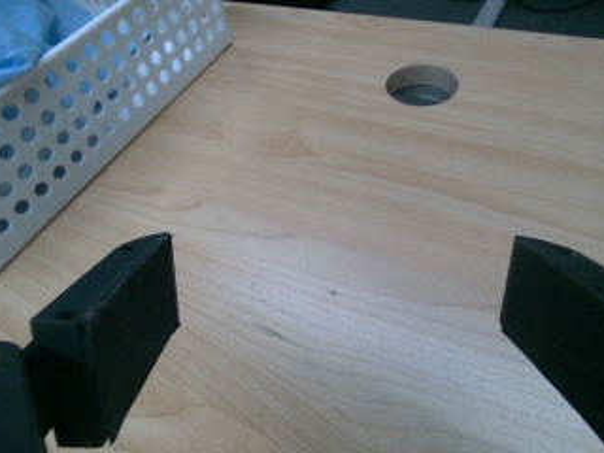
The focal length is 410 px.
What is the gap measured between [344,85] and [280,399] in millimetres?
224

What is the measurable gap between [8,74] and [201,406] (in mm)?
188

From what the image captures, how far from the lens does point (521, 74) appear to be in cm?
28.5

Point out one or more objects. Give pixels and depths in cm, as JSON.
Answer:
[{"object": "basket", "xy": [44, 142], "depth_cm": 23.8}]

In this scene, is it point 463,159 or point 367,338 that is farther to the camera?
point 463,159

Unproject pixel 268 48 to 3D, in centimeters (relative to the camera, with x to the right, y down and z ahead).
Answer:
(-2.8, -15.3, 35.2)

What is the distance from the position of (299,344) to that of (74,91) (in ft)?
0.647

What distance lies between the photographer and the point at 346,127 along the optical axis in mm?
277

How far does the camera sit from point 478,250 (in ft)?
0.679

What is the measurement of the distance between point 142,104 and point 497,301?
0.853ft

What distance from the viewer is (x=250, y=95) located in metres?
0.315

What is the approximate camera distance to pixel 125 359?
70 mm

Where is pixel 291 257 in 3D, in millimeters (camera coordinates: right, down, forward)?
(-6, 17, 220)

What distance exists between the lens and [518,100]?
0.269m

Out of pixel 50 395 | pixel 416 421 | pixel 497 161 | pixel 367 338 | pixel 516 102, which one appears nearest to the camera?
pixel 50 395

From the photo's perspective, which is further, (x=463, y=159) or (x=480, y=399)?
(x=463, y=159)

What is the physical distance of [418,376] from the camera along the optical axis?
0.572 ft

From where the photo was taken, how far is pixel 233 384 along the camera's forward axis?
18.4 cm
